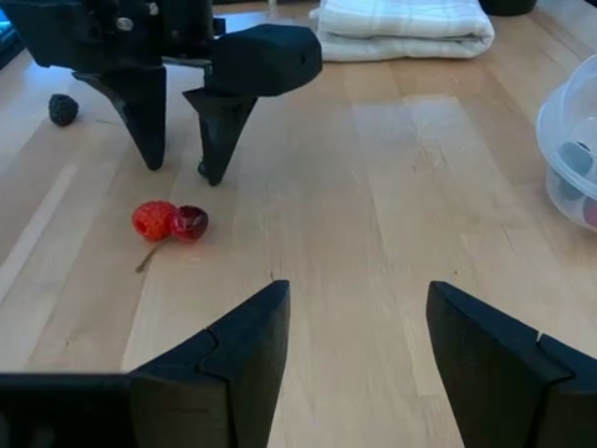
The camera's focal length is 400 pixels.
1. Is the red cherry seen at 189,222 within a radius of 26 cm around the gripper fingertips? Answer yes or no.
yes
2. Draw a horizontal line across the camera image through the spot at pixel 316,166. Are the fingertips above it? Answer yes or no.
no
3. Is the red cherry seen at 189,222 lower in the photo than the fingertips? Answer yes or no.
no
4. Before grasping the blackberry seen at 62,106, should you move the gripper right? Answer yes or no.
no
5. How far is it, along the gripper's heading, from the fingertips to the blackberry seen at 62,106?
roughly 26.4 cm
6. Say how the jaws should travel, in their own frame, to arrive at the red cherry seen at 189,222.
9.1 cm left, 2.3 cm down and 12.9 cm forward
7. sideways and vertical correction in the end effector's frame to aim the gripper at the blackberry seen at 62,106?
23.8 cm left and 3.7 cm up
